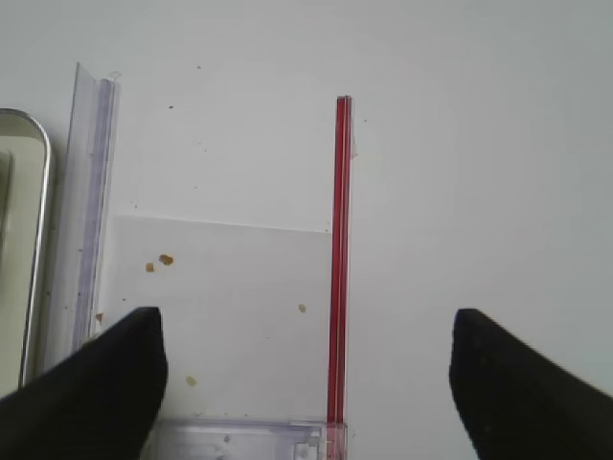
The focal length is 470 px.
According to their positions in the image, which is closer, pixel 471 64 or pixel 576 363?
pixel 576 363

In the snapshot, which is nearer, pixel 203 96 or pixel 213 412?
pixel 213 412

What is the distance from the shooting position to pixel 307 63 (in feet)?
1.092

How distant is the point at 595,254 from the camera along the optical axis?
31.5 centimetres

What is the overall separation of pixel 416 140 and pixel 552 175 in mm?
96

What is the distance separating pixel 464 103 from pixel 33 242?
30.5cm

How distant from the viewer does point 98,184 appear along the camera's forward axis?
1.032 ft

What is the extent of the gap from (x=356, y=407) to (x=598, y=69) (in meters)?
0.289

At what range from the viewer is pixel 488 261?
31.3 centimetres

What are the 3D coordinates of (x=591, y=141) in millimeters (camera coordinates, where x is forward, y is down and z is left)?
(327, -52, -196)

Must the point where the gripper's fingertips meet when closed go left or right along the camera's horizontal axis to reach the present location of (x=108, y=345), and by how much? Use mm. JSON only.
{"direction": "left", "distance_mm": 40}

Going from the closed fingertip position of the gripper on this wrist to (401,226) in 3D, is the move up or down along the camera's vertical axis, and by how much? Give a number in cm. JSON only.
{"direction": "up", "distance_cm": 2.6}

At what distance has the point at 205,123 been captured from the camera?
324 mm

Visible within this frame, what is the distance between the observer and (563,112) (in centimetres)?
33.0

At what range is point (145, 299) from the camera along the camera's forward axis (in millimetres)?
304

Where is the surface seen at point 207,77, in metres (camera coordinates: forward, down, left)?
(0.329, -0.097, 0.071)

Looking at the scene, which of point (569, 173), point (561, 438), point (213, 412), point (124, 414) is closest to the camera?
point (561, 438)

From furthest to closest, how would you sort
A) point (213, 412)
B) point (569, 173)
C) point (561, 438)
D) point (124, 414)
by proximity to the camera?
point (569, 173) > point (213, 412) > point (124, 414) > point (561, 438)

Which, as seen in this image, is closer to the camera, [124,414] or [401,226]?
[124,414]

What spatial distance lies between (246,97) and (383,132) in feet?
0.324

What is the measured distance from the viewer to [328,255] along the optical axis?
0.311m

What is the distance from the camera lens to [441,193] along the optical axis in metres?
0.320

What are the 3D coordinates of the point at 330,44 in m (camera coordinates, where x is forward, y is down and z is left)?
(0.336, -0.122, -0.016)

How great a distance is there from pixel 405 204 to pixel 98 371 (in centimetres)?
25.7

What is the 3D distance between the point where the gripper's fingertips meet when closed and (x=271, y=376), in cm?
19.4

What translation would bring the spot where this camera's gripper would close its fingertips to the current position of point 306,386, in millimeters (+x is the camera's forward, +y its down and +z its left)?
(179, 76, 2)

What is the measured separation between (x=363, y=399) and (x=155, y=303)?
0.147 m
